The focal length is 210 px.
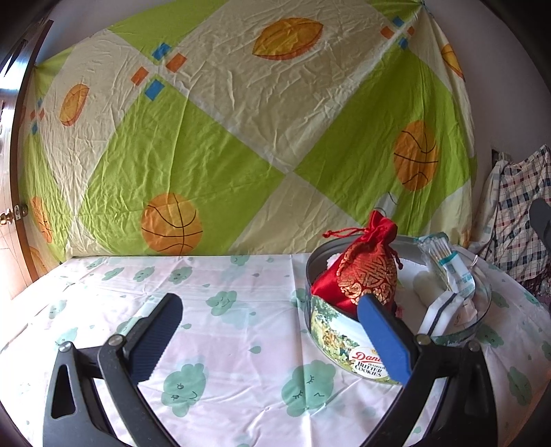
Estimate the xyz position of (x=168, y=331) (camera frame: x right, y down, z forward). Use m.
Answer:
(-0.048, 0.046, 0.085)

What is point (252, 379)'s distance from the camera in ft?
0.55

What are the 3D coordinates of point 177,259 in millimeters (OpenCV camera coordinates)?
(-204, 55, 438)

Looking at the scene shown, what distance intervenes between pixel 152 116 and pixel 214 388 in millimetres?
454

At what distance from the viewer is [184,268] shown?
0.41 m

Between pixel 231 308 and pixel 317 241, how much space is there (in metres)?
0.24

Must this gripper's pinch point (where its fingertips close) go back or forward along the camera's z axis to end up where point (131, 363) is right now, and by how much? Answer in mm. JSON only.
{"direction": "back", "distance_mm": 77}

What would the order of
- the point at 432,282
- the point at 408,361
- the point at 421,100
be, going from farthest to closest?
the point at 421,100 > the point at 432,282 > the point at 408,361

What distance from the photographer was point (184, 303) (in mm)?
294

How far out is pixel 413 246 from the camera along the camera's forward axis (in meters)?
0.32

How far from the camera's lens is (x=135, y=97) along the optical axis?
11.99 inches

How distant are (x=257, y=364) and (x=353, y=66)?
51.5 centimetres

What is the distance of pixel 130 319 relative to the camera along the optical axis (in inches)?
9.55

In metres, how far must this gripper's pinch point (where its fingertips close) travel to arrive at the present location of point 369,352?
0.11

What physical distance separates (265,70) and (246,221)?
30.3cm

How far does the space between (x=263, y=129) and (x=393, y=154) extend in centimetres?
27.6

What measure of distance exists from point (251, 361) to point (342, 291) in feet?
0.39

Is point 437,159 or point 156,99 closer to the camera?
point 156,99

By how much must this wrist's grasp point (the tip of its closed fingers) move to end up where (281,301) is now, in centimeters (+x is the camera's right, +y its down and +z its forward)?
(1.7, 6.1, 16.2)

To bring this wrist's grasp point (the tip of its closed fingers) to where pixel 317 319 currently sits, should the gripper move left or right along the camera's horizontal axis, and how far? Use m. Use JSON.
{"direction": "right", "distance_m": 0.049}

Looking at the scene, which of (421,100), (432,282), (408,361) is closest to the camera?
(408,361)

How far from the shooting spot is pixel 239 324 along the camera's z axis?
25.0 cm

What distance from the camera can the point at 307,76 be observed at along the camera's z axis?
1.005 ft

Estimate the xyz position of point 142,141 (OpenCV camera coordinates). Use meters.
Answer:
(-0.255, -0.190, 0.338)

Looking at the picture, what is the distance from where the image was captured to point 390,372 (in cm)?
6.2

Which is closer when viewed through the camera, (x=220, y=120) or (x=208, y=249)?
(x=220, y=120)

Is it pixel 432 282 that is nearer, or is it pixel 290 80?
pixel 432 282
